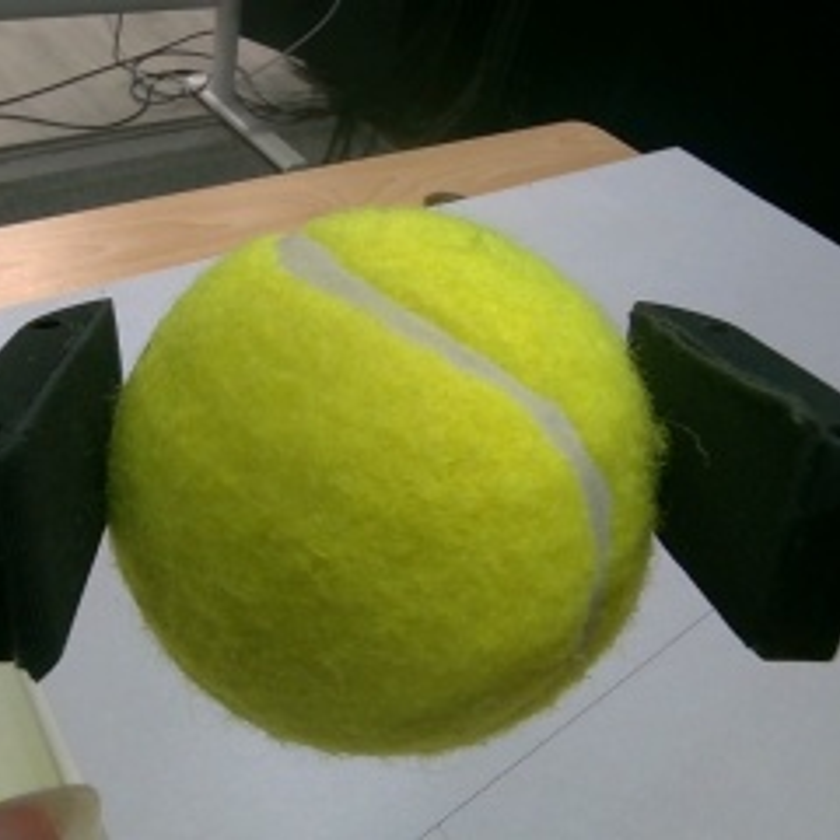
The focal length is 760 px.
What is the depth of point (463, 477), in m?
0.08
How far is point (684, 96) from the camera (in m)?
1.27
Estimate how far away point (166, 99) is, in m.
2.18
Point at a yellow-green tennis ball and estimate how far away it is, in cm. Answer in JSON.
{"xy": [386, 442], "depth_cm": 7.7}
